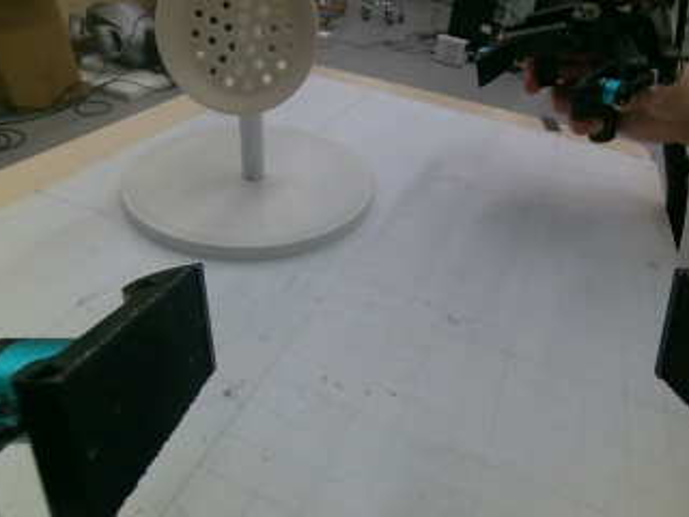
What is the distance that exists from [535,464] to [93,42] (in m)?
2.589

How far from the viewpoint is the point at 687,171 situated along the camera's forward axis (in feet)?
1.381

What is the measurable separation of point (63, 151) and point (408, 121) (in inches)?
14.42

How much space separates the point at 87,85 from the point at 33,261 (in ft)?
6.896

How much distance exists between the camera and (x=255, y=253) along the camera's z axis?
34.0 centimetres

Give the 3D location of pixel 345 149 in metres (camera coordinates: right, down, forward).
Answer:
(0.002, -0.108, 0.465)

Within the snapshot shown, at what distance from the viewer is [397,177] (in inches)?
17.91

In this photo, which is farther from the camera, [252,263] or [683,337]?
[252,263]

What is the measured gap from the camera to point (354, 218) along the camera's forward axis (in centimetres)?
37.5

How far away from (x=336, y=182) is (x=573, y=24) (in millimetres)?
222

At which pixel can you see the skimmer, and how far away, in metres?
[235,50], 0.310 metres

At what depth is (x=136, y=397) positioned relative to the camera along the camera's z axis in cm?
7.5

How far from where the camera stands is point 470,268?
0.352 m

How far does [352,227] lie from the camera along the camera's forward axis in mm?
377

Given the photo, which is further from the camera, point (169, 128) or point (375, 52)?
point (375, 52)

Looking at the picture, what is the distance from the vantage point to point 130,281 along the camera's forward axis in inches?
12.63

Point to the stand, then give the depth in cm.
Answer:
(248, 192), 39.4 cm

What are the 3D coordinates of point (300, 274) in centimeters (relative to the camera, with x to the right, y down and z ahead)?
(-3.0, 1.1, 33.5)
